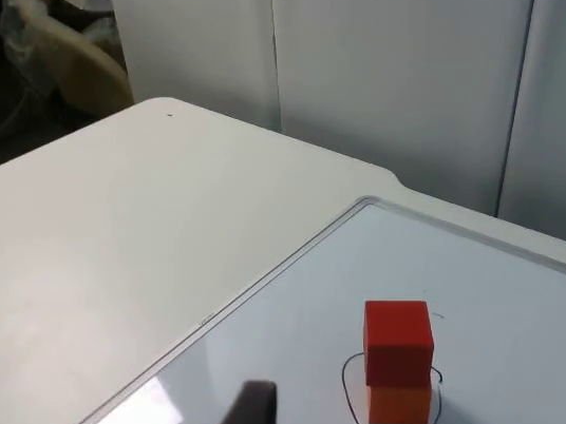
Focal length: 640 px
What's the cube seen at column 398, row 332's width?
roughly 5.2 centimeters
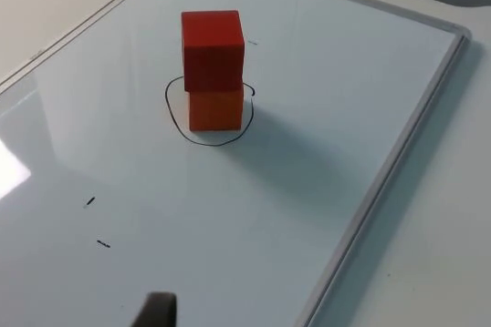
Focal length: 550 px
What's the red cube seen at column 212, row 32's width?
roughly 5.0 centimeters
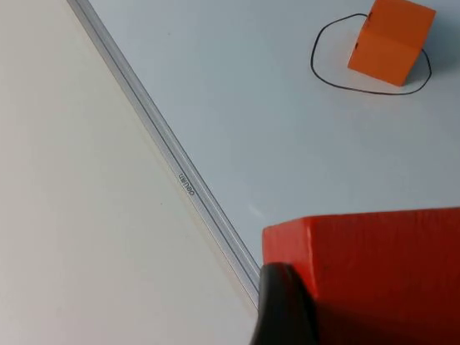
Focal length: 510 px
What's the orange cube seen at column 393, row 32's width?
roughly 5.0 centimeters
